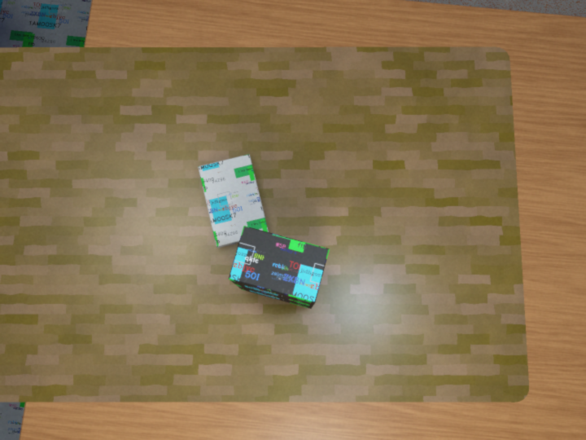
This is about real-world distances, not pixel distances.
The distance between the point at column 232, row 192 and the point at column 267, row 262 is 7.0 inches.
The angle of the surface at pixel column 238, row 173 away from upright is 90°.
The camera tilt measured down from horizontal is 80°.
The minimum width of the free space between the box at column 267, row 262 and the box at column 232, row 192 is 0.3 inches.
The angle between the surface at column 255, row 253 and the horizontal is 0°.
